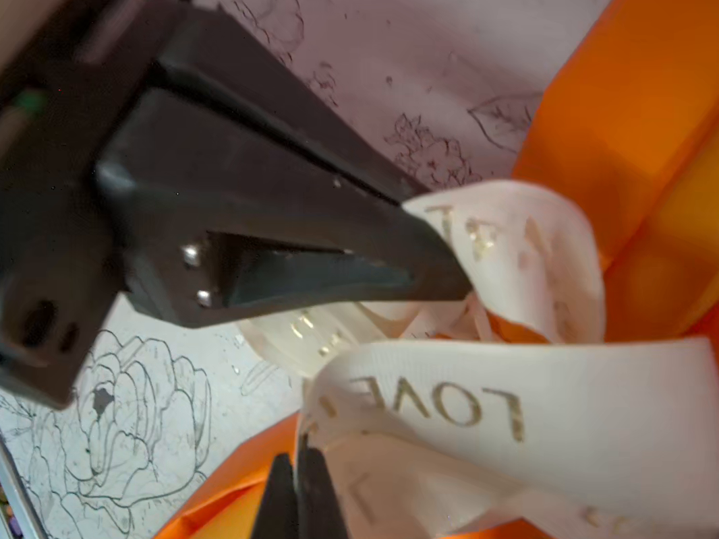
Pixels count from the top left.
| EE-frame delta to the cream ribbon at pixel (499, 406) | right by 3.7 cm, up by 2.4 cm, back by 0.5 cm |
